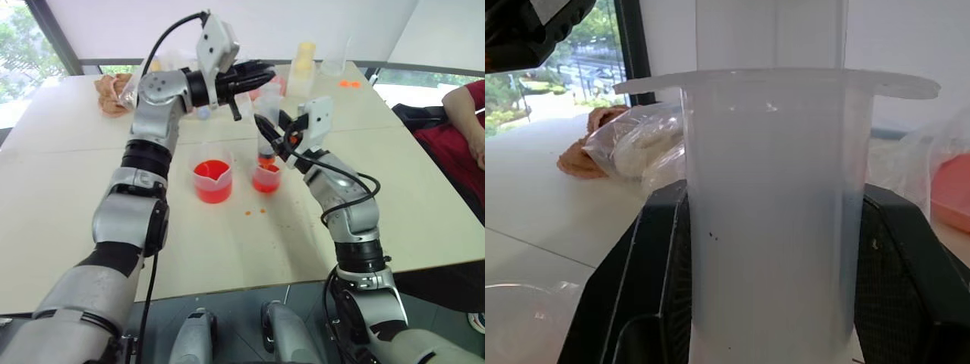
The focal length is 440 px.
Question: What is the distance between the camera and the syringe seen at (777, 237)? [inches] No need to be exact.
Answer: about 3 inches

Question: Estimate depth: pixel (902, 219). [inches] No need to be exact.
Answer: about 3 inches

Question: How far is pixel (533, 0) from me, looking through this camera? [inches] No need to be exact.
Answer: about 4 inches

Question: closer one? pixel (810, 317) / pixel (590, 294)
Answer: pixel (590, 294)

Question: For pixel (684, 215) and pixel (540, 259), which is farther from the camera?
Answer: pixel (540, 259)

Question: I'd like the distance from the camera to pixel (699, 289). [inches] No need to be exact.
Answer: about 3 inches

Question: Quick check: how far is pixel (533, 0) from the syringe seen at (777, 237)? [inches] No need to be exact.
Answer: about 3 inches

